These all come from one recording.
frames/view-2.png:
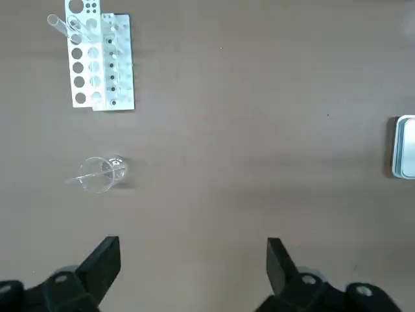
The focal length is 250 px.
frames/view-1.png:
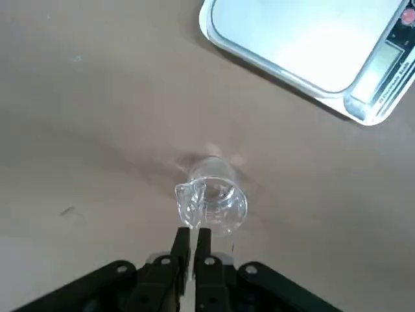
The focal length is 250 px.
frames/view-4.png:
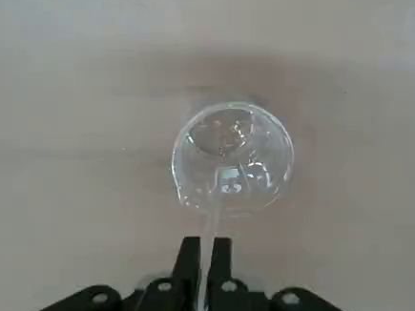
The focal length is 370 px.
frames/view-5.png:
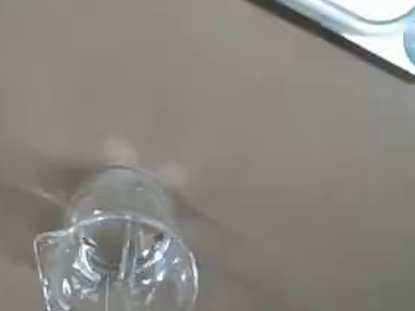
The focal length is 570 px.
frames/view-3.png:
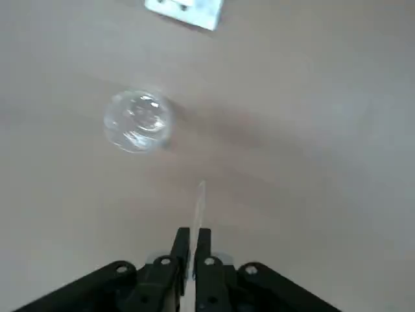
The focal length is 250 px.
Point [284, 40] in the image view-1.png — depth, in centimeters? 21.3
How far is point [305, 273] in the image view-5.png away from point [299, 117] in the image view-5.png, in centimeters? 8.3
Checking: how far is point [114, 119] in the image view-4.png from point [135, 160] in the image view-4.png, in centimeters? 4.0
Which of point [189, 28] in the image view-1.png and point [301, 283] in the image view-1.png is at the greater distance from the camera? point [301, 283] in the image view-1.png
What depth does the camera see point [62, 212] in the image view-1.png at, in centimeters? 29.9
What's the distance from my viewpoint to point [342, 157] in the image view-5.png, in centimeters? 28.9
